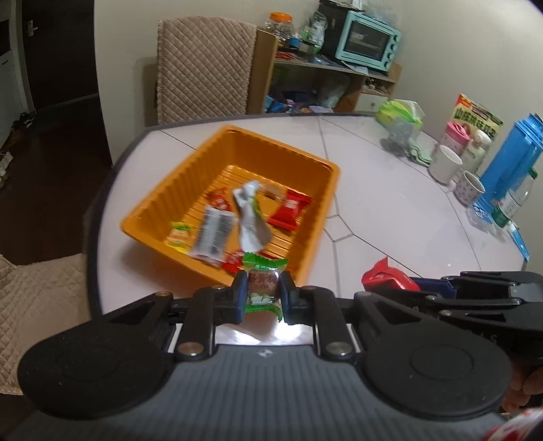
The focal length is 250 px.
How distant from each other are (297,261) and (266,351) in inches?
9.04

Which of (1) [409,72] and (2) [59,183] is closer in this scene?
(1) [409,72]

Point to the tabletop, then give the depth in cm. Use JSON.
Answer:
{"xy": [390, 210], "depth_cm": 46.3}

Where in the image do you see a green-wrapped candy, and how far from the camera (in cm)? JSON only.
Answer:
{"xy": [263, 287], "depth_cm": 14.1}

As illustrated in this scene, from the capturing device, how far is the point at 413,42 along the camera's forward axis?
3.401 feet

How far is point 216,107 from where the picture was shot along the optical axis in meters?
1.110

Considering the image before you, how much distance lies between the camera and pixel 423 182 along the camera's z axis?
1.874 feet

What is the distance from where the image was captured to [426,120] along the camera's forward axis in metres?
1.173

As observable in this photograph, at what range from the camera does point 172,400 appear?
4.1cm

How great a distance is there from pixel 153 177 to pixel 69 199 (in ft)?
4.216

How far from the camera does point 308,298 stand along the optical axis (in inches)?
4.04

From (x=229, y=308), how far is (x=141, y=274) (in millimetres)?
240

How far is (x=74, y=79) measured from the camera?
1.737 meters

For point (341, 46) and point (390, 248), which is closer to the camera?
point (390, 248)

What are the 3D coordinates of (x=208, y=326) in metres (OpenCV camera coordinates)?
(-0.018, 0.035, 0.072)

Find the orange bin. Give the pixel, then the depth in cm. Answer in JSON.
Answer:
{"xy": [163, 200], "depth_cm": 30.8}

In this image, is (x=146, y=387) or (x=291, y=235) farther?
(x=291, y=235)

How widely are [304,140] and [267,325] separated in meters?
0.435

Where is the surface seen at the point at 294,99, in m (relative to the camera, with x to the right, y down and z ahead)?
(0.165, -0.642, 1.308)

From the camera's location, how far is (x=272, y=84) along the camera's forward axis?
1339 millimetres
